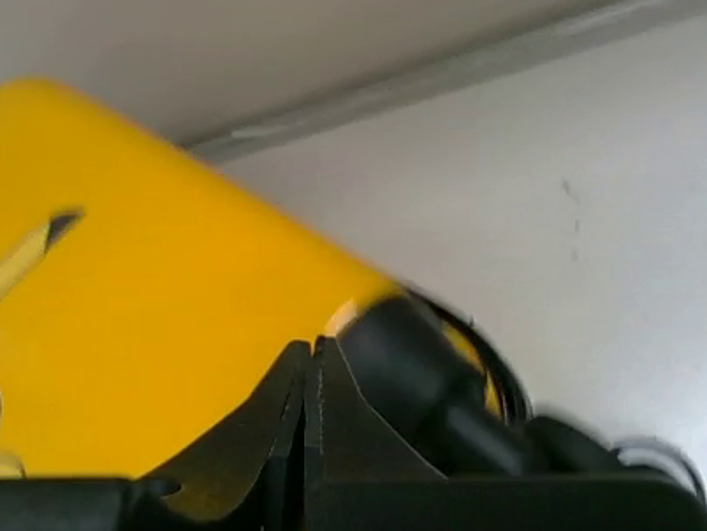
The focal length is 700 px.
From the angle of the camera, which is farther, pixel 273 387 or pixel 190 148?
pixel 190 148

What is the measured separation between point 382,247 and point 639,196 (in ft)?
0.58

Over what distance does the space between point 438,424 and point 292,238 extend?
9.0 cm

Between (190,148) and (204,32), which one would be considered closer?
(204,32)

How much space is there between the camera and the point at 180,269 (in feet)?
0.90

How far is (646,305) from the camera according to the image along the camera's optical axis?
0.41 meters

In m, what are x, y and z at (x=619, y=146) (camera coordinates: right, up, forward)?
(0.177, 0.079, 0.465)

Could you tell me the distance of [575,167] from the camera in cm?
47.1

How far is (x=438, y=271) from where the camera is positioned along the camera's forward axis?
1.581ft

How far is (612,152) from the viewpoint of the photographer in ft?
1.52

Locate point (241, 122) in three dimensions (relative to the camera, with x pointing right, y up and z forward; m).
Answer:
(-0.104, 0.133, 0.645)

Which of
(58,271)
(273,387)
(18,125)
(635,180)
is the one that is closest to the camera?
(273,387)

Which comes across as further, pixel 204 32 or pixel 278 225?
pixel 204 32

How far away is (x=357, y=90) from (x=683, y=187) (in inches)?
10.97

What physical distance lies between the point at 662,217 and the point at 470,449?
276mm

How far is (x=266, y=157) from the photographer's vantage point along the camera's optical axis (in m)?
0.60

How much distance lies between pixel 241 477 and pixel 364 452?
0.053 feet

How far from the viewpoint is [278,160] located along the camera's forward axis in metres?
0.60

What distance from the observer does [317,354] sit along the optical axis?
0.13m

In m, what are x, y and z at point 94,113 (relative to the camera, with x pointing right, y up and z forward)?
(-0.133, 0.078, 0.352)

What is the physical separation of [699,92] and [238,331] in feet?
1.20

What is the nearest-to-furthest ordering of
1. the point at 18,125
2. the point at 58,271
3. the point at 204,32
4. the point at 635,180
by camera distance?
1. the point at 58,271
2. the point at 18,125
3. the point at 635,180
4. the point at 204,32

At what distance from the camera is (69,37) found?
1.827 feet
